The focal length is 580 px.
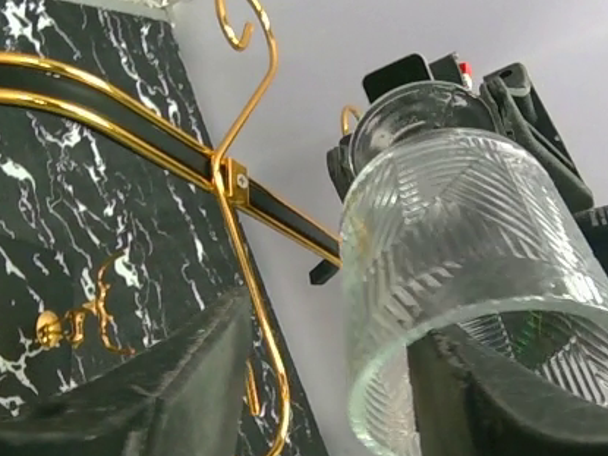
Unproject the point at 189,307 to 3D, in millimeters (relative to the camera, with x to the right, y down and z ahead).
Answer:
(-127, 89, 650)

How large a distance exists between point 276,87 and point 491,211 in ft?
2.270

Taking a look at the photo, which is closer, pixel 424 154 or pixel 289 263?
pixel 424 154

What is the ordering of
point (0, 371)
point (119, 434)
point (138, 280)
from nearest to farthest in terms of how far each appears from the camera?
point (119, 434)
point (0, 371)
point (138, 280)

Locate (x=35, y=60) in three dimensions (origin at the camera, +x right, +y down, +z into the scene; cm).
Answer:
(-8.8, -5.5, 19.3)

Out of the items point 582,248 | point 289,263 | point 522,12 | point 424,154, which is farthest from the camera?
point 289,263

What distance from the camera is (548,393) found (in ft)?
0.262

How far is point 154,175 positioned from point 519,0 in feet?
1.534

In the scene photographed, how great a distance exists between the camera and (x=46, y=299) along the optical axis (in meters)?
0.471

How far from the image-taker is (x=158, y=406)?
7.8 cm

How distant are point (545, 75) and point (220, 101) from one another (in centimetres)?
43.8

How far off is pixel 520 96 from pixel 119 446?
0.251 meters

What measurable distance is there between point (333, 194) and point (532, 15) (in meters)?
0.330

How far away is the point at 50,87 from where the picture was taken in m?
0.194

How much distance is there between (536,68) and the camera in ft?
2.134

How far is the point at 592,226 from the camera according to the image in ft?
1.036

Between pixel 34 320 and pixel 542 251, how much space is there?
0.427 metres

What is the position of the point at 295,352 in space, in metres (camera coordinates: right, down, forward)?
(-0.012, 0.178, 0.825)

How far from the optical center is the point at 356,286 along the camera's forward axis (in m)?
0.144

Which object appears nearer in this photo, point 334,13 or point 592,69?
point 592,69

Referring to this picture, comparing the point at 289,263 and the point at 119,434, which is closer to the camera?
the point at 119,434

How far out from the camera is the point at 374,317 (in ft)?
0.427

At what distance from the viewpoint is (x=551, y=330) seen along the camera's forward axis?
0.498ft
